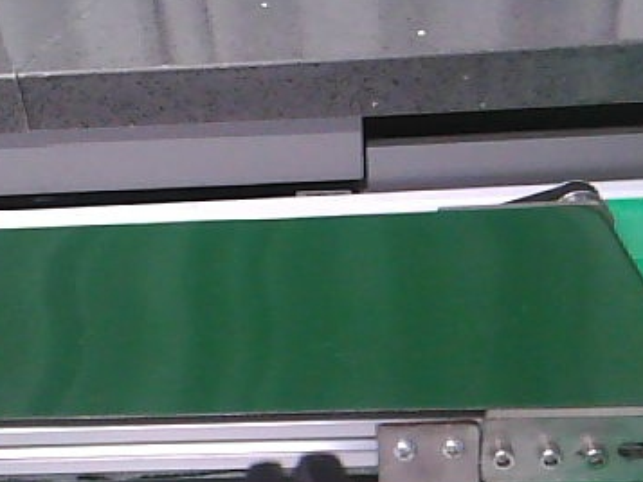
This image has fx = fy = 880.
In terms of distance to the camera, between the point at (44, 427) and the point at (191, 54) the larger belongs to the point at (191, 54).
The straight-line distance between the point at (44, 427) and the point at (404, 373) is 0.124 metres.
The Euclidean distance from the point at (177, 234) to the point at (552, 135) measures 0.299 metres.
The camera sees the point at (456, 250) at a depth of 0.387 metres.
